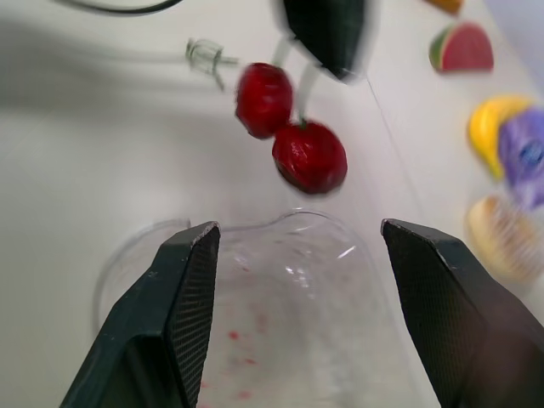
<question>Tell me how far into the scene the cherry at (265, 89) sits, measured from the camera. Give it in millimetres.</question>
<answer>125mm</answer>
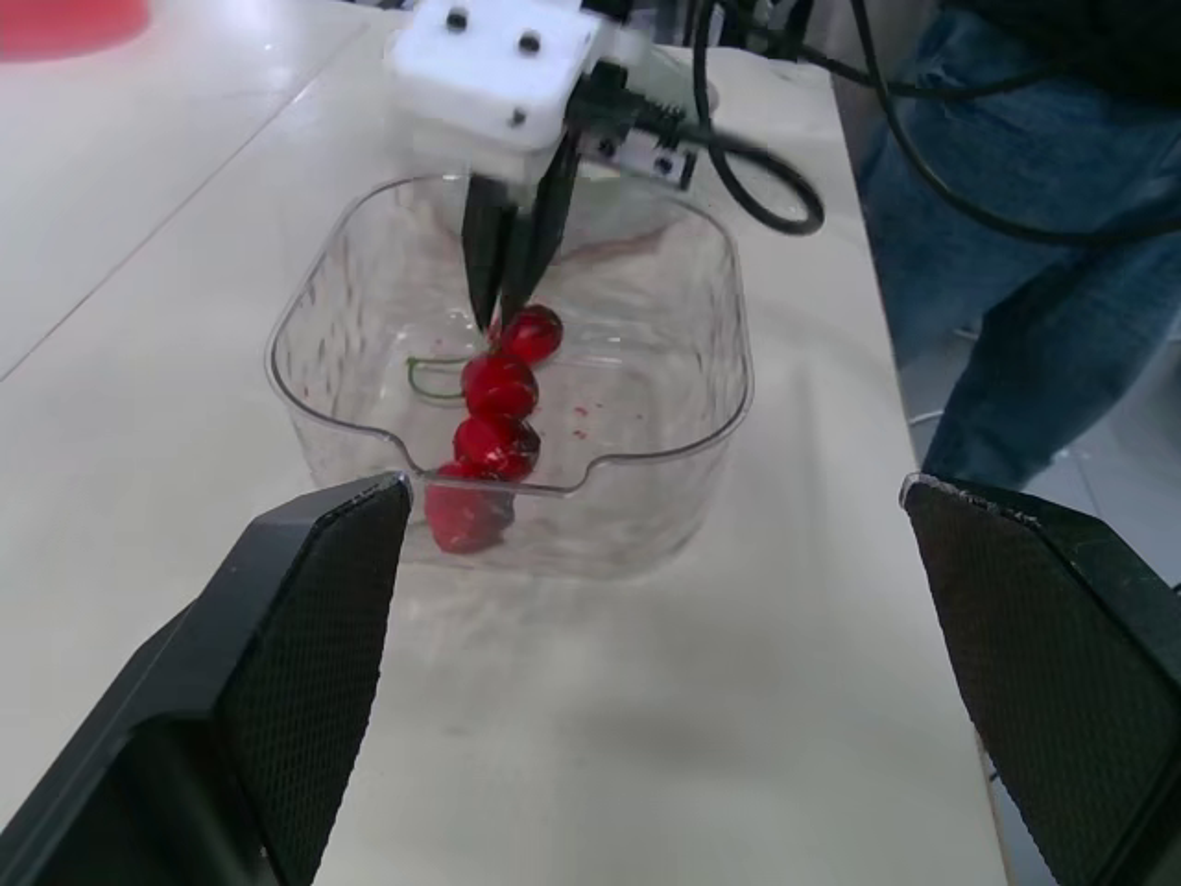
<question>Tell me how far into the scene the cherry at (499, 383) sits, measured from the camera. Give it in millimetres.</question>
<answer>268mm</answer>
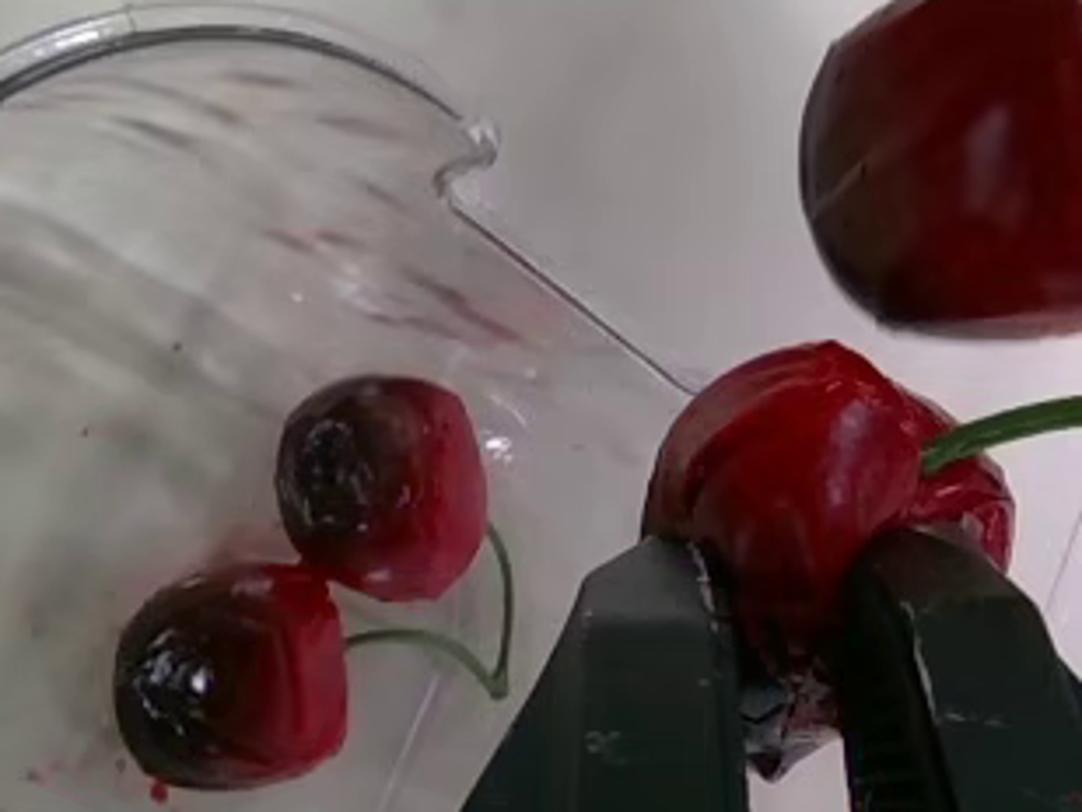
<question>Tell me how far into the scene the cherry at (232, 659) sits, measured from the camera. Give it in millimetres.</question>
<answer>172mm</answer>
